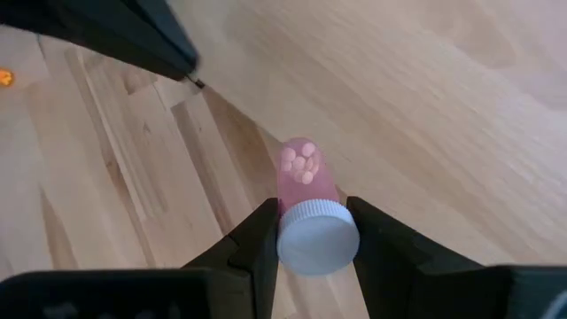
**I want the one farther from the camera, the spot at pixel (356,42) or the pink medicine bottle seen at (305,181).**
The spot at pixel (356,42) is further away.

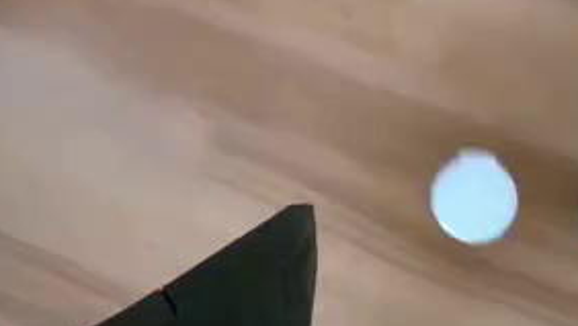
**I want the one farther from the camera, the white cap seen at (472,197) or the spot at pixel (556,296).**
The spot at pixel (556,296) is further away.

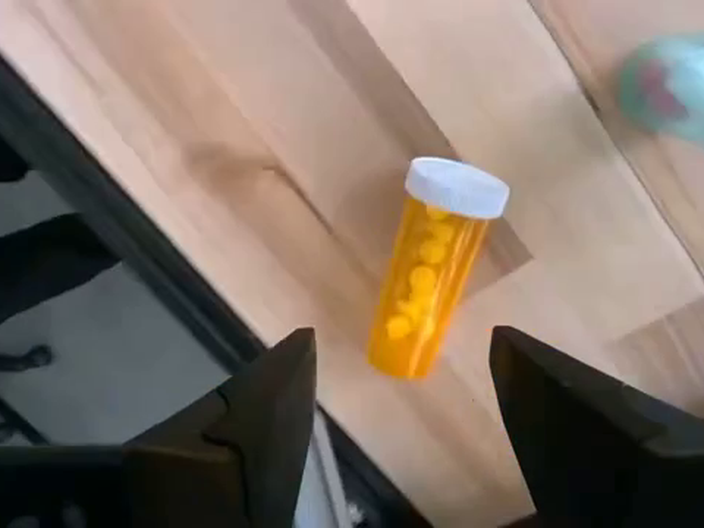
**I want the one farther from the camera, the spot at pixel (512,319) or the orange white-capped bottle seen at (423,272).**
The spot at pixel (512,319) is further away.

